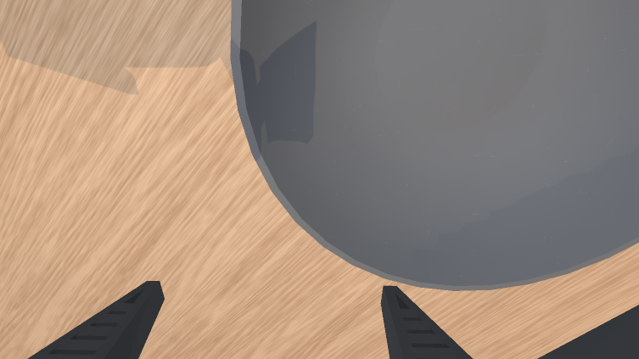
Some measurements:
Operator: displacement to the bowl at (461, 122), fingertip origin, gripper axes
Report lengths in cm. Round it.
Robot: 9 to the right, 3 up, 10 forward
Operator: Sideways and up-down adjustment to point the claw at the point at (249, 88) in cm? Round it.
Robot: 1 to the left, 5 up
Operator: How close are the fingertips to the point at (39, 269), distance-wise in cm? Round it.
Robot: 21
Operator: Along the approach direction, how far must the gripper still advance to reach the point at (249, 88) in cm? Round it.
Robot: 4
